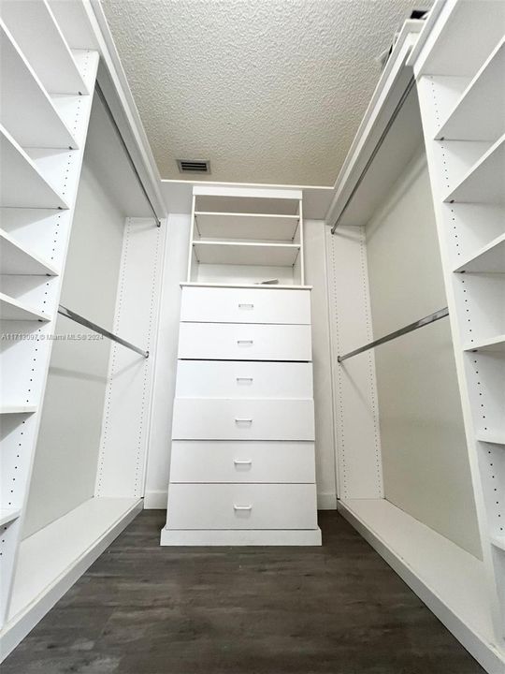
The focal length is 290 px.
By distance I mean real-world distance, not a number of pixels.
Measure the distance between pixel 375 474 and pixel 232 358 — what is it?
1.17 metres

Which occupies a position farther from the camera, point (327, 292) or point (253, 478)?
point (327, 292)

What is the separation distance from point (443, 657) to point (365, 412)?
1.21 metres

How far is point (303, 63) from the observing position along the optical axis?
129 centimetres

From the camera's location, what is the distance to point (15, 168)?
2.43 ft

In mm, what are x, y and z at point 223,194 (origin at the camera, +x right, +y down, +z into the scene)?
(-173, -836, 1717)

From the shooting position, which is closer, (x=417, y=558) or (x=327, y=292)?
(x=417, y=558)

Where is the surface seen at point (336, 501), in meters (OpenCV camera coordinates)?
(0.49, 0.96, 1.71)

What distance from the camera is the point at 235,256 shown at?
6.24 ft

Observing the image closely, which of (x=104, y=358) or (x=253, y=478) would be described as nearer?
(x=253, y=478)

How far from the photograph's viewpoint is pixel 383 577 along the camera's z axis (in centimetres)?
101

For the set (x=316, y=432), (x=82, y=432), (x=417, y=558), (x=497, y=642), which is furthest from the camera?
(x=316, y=432)

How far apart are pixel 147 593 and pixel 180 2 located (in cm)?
209

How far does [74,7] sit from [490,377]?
1.61 m

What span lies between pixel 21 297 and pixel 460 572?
159cm

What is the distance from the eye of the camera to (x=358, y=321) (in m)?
1.97

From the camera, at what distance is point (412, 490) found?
4.73 feet

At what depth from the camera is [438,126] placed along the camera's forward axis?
0.91 metres

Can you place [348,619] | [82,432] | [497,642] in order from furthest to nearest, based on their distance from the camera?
1. [82,432]
2. [348,619]
3. [497,642]

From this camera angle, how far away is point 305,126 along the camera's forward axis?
1.56 m

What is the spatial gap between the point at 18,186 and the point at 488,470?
1416 mm

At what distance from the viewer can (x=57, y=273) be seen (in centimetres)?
83

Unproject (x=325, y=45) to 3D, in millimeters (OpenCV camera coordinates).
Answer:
(309, -1227, 1234)
